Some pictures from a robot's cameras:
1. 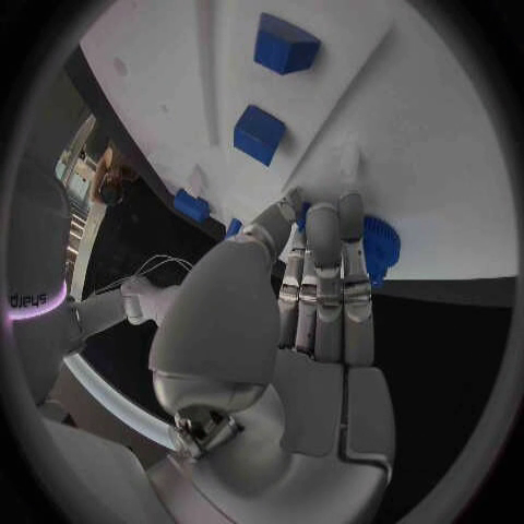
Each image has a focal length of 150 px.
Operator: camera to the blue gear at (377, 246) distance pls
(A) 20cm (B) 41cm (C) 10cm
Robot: (C) 10cm
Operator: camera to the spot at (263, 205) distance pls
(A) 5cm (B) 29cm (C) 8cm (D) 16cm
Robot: (D) 16cm
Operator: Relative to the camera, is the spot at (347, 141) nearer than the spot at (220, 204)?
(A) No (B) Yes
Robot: (B) Yes
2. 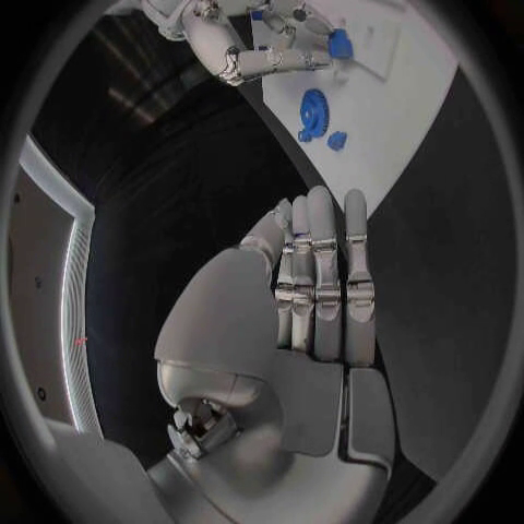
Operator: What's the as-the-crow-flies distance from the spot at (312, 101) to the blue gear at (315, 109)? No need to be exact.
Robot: 1cm
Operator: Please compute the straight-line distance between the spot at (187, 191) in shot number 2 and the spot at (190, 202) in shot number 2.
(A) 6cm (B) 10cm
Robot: (B) 10cm
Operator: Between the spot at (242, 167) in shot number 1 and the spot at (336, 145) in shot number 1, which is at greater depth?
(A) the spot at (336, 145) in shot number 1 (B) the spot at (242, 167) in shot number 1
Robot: (B) the spot at (242, 167) in shot number 1
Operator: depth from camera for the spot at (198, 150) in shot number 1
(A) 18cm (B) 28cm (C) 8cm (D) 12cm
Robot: (D) 12cm
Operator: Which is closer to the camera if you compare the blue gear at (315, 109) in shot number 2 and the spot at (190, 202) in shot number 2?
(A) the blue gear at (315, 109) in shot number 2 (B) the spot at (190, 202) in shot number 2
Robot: (A) the blue gear at (315, 109) in shot number 2
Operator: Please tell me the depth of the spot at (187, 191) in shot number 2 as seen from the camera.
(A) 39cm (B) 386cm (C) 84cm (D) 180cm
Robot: (C) 84cm
